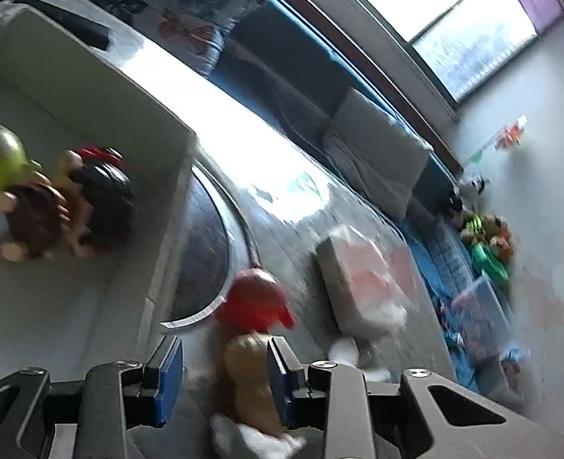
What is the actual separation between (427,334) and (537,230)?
72.95 inches

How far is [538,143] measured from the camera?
2.286m

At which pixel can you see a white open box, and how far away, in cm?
[160,114], 31.9 cm

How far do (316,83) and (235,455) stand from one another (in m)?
1.897

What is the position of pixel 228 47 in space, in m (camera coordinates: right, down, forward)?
(-0.212, -0.779, 1.722)

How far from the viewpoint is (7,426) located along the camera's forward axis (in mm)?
61

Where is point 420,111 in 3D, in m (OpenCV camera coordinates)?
(0.974, -0.809, 2.797)

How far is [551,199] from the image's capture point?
6.813 ft

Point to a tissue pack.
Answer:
(362, 293)

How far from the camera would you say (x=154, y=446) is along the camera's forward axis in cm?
21.8

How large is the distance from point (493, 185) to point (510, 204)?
20.0cm

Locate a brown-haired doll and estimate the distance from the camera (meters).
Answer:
[39, 224], 0.203 meters

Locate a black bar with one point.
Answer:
(50, 13)

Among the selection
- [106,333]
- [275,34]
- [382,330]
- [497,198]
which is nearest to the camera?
[106,333]

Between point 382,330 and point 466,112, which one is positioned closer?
point 382,330

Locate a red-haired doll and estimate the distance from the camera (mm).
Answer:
(255, 301), 321 mm

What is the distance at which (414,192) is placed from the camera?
7.616 feet

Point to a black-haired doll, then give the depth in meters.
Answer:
[105, 204], 0.236 meters

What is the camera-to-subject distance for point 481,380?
171.7cm

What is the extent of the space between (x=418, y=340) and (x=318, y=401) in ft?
1.863

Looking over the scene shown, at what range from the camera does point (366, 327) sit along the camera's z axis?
44.3cm

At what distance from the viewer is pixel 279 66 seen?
1.845 metres

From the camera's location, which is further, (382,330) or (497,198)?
(497,198)
